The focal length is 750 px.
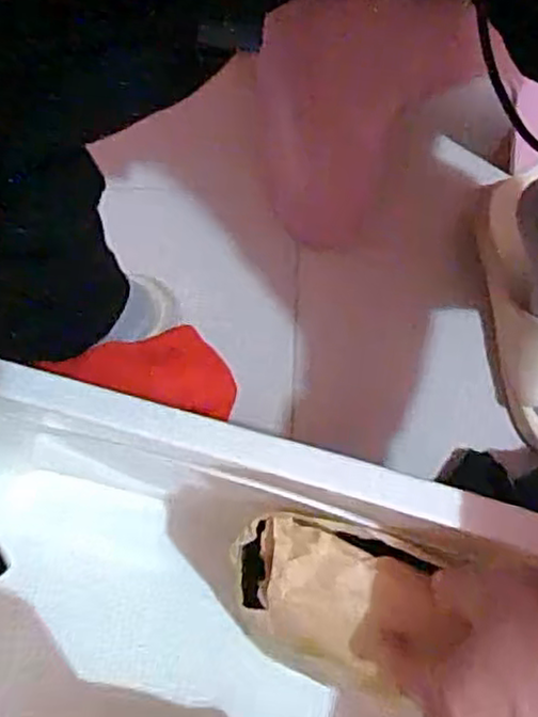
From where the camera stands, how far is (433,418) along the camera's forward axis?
663 mm

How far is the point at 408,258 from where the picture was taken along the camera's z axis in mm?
695

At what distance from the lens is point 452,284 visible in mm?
683

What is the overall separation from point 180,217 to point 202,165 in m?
0.131

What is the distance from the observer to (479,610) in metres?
0.322

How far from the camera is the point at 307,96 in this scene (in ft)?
1.845

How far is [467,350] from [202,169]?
0.967 ft

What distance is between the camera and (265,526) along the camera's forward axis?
1.437 ft

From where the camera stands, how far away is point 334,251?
70.1 centimetres

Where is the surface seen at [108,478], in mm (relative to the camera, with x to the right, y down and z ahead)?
(-122, 92, 619)

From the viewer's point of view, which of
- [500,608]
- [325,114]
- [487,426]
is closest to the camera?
[500,608]

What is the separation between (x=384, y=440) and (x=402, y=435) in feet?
0.055

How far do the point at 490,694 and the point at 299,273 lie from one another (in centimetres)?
45.1

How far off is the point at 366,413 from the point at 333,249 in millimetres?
158

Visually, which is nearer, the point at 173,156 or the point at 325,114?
the point at 325,114

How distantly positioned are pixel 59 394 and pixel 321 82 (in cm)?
30.7

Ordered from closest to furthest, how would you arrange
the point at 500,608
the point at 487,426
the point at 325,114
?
the point at 500,608
the point at 325,114
the point at 487,426

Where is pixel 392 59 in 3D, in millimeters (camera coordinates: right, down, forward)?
(93, -225, 532)

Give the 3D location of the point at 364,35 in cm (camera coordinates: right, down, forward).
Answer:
(7.0, -23.5, 51.7)

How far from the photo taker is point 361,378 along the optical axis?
2.251 feet

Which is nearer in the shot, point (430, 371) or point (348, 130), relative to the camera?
point (348, 130)

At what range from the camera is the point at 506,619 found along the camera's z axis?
305mm

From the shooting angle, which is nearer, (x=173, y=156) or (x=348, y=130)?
(x=348, y=130)
